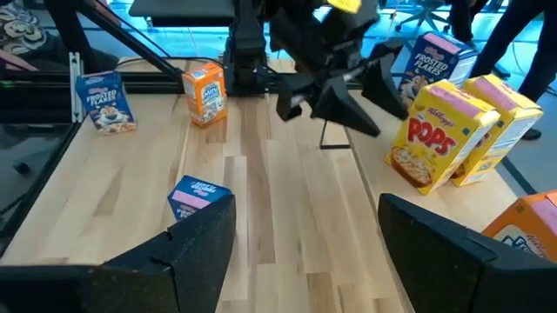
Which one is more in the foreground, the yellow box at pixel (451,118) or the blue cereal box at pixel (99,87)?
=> the yellow box
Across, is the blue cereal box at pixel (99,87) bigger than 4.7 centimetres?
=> yes
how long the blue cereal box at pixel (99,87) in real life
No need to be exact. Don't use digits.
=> thirteen centimetres
